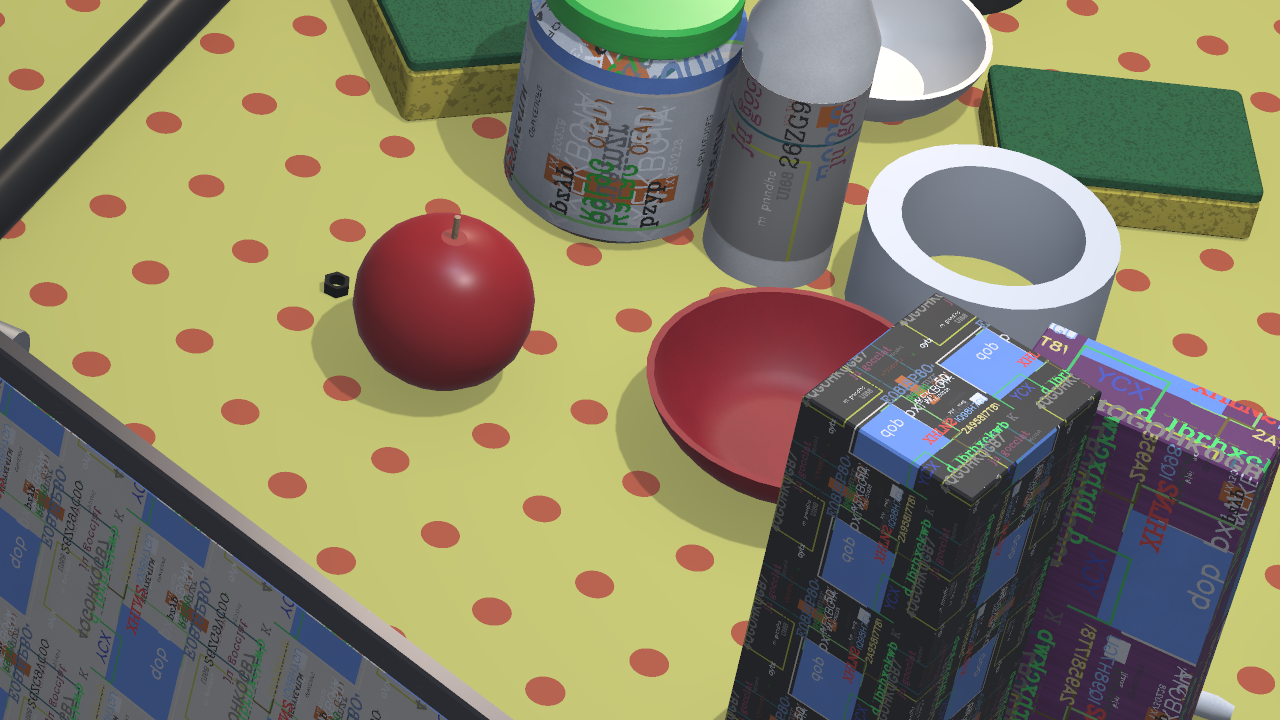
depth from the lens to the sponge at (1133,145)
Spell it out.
One hundred eighty centimetres.
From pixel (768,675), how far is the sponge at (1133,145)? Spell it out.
Forty-two centimetres.
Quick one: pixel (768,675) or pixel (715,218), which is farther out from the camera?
Pixel (715,218).
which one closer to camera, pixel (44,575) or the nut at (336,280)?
Pixel (44,575).
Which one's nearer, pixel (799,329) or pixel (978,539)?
Pixel (978,539).
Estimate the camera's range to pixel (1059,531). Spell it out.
One hundred forty-five centimetres.
